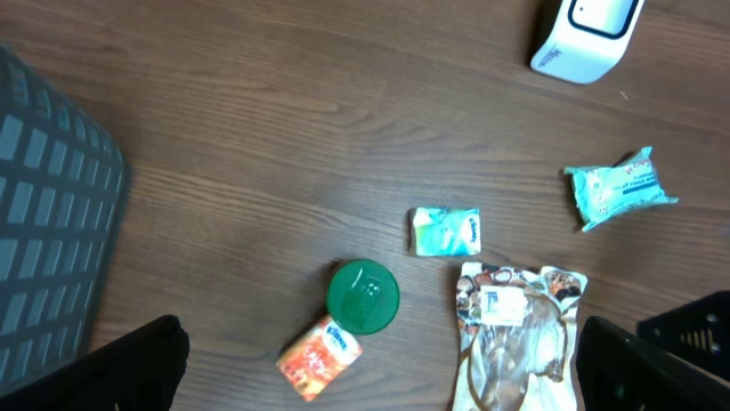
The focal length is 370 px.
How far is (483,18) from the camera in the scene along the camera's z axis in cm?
46.9

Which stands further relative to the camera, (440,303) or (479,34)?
(479,34)

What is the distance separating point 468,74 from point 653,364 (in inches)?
17.26

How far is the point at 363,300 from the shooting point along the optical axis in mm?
322

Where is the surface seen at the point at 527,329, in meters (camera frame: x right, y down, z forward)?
(0.173, 0.131, 0.394)

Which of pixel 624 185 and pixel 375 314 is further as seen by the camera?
pixel 624 185

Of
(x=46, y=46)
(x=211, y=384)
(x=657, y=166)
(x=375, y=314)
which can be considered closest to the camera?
(x=375, y=314)

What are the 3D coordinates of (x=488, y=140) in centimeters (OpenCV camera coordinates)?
(14.8, -7.9, 44.7)

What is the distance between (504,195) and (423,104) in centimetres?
14.5

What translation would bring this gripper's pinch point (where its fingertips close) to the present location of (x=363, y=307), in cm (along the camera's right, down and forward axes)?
(-0.2, 5.4, 22.6)

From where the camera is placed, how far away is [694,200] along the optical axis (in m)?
0.47

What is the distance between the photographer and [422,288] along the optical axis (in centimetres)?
41.5

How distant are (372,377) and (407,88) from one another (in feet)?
1.09

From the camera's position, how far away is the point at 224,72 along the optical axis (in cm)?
42.2

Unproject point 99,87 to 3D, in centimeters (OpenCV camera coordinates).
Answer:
(-29.4, -13.1, 40.4)

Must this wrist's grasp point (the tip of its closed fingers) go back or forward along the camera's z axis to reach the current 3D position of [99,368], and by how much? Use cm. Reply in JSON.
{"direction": "back", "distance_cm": 2.6}

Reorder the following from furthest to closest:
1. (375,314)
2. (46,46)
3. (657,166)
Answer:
(657,166) → (46,46) → (375,314)

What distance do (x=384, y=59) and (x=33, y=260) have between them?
38.2 centimetres

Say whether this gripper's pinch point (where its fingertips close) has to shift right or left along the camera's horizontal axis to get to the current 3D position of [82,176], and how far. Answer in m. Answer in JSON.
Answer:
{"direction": "left", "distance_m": 0.221}

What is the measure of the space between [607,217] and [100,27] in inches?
24.30

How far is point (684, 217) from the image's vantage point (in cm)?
46.3

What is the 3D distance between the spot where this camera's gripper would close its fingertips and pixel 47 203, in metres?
0.27

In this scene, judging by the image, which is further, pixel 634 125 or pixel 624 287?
pixel 634 125

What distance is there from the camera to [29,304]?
0.826 feet

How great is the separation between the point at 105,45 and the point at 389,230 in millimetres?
380

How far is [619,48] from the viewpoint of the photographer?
0.41 metres

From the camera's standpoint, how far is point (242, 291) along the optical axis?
393mm
